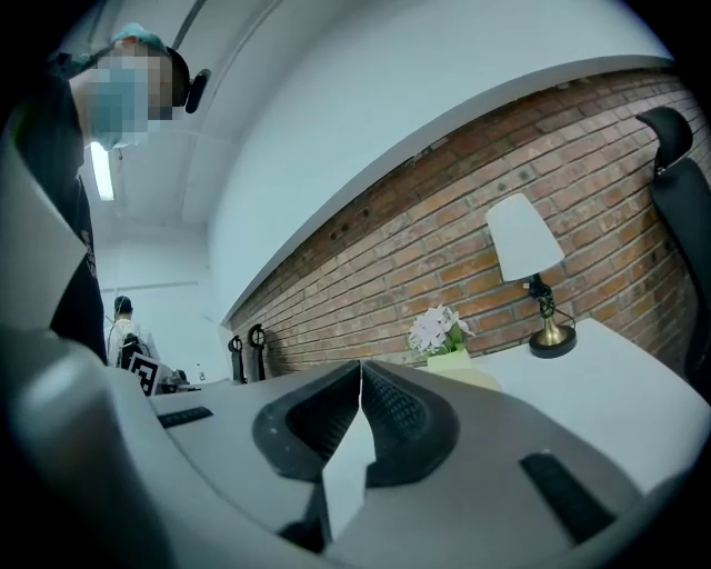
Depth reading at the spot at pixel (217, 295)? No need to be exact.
approximately 186 cm

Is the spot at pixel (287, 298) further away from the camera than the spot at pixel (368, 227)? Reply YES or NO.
YES

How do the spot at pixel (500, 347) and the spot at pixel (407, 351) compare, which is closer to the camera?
the spot at pixel (500, 347)

